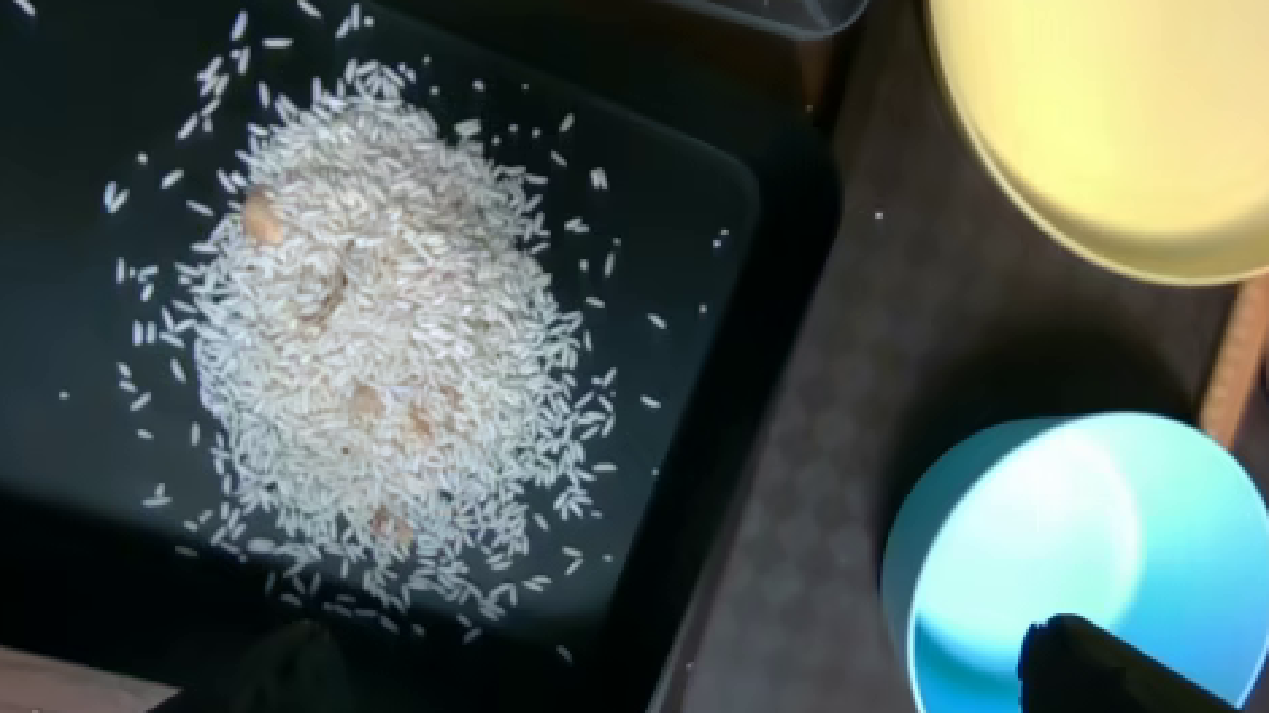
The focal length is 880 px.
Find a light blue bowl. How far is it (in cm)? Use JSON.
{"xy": [1089, 517], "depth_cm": 29.7}
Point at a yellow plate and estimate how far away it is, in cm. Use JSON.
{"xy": [1197, 17], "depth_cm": 28.1}
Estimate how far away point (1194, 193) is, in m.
0.287
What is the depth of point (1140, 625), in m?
0.299
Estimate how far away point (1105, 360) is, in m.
0.293
